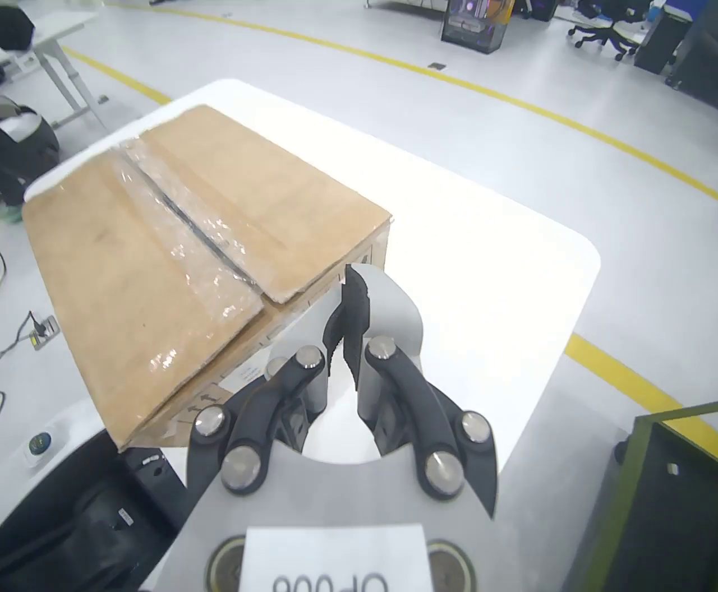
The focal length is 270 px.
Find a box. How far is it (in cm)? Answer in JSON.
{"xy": [190, 241], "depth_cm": 22.1}
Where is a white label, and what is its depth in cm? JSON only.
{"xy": [367, 558], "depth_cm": 4.7}
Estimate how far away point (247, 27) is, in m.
2.55
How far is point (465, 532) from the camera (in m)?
0.05
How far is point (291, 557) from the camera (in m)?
0.05
